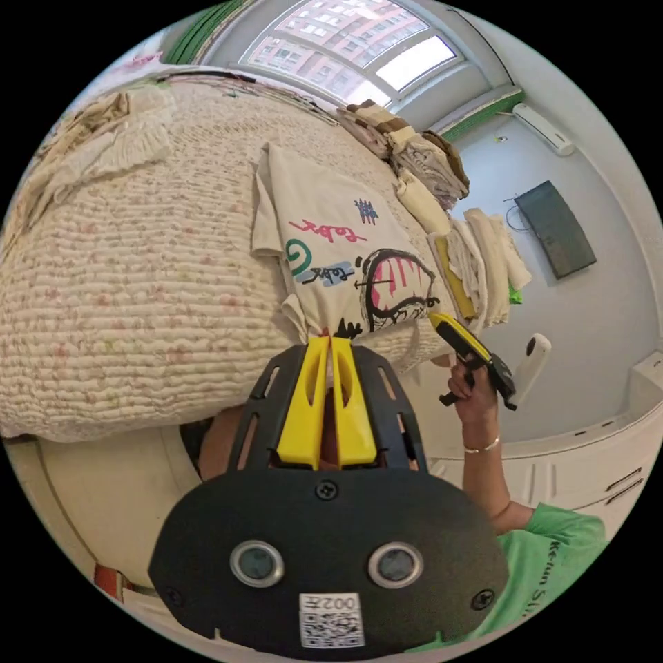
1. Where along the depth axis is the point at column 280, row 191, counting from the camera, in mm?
185 mm
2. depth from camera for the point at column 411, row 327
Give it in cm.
31.6 cm
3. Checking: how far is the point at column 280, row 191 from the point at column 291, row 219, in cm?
4.9 cm
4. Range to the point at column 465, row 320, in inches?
19.5 in
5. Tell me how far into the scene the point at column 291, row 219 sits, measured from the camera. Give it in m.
0.181 m
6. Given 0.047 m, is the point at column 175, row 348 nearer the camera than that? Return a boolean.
false
